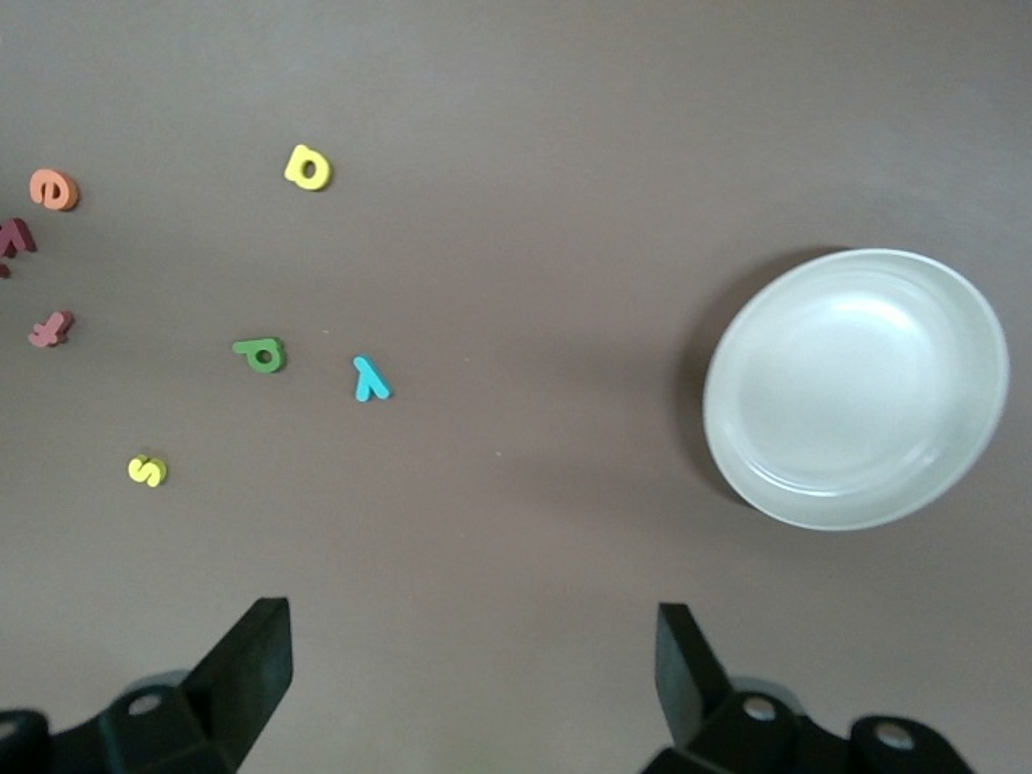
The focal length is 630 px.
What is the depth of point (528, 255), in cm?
41.9
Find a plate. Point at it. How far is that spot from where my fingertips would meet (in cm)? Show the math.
Where the fingertips would meet: at (479, 616), depth ≈ 16.4 cm
Plate: at (855, 395), depth ≈ 43.4 cm
Forward = object depth - fingertip depth = 43.4 - 16.4 = 27.0 cm
Right of the fingertips ≈ 24.5 cm
Down from the fingertips ≈ -5.5 cm
Distance = √(forward² + right² + down²) = √(27.0² + 24.5² + (-5.5)²) = 36.9 cm
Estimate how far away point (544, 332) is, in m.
0.434
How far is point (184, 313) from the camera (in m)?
0.439
